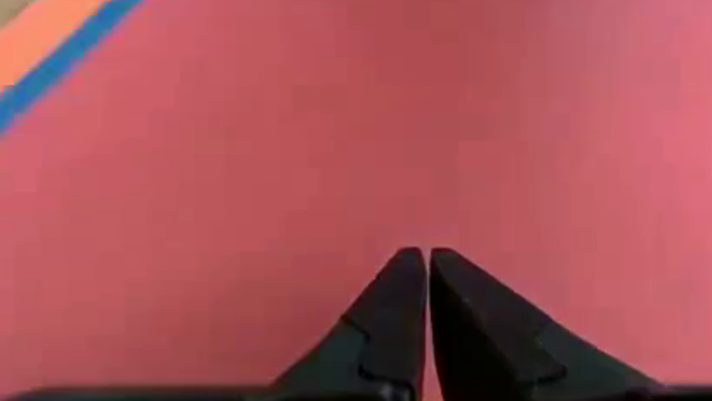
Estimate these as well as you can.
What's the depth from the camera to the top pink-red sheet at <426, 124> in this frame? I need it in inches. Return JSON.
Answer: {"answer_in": 5.4}
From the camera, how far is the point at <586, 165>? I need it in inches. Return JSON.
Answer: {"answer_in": 5.5}
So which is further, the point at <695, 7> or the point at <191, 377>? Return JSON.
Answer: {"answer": "point at <695, 7>"}
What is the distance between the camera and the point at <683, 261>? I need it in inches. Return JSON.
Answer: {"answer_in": 5.5}
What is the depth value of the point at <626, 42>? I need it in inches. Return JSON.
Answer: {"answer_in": 6.0}
